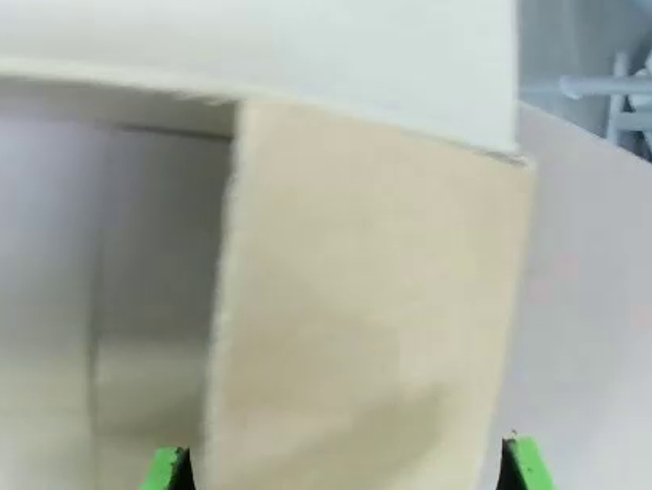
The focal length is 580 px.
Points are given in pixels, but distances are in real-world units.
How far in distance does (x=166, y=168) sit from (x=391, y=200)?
0.418ft

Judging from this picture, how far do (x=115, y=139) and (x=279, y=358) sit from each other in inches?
5.61

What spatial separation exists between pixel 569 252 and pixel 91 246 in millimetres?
292

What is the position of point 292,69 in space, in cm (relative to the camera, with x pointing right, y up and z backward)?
(-0.9, 4.8, -15.4)

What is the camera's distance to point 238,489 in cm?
11.4

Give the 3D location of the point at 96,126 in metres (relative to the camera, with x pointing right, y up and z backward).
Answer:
(-0.091, 0.048, -0.215)

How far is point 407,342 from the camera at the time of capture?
0.478ft

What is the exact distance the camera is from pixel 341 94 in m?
0.16

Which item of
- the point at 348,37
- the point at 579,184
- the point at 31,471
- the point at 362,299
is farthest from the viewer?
the point at 579,184

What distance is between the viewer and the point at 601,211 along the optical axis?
37.2 cm

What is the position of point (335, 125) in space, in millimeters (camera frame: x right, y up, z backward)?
(2, 25, -118)

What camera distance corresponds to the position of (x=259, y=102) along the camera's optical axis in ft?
0.35

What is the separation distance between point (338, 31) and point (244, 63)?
3.0cm

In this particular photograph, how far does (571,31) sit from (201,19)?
1.56m

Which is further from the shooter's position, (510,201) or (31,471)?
(31,471)

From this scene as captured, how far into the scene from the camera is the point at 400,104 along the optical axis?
0.561 feet

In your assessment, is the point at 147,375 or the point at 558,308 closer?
the point at 147,375

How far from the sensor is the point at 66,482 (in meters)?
0.23

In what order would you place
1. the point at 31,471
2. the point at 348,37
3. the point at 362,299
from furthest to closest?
1. the point at 31,471
2. the point at 348,37
3. the point at 362,299

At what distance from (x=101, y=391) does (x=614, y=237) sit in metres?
0.35

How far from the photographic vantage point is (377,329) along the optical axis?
137mm

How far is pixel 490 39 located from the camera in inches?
7.28

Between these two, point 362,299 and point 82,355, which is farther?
point 82,355
